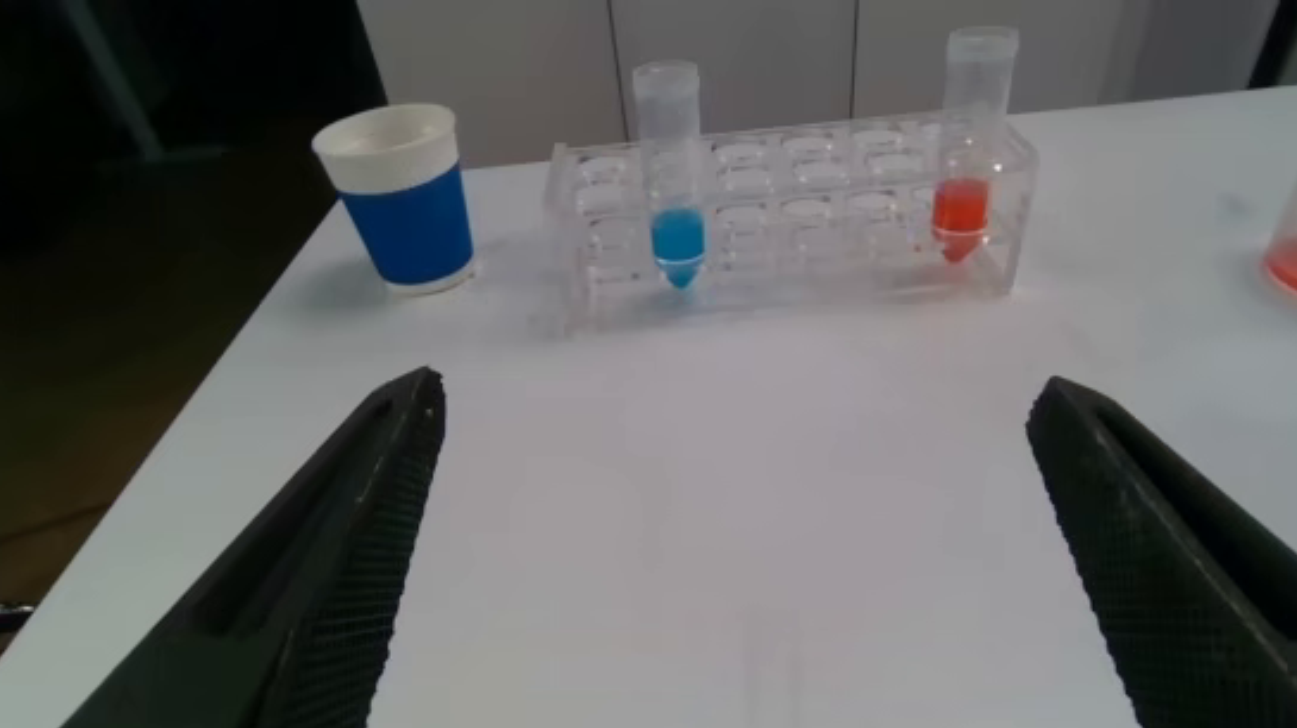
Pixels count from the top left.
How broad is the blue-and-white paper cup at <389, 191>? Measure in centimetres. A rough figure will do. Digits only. 6
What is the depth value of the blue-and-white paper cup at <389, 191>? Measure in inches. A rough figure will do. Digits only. 16
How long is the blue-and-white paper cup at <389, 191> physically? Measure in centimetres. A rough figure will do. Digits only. 11
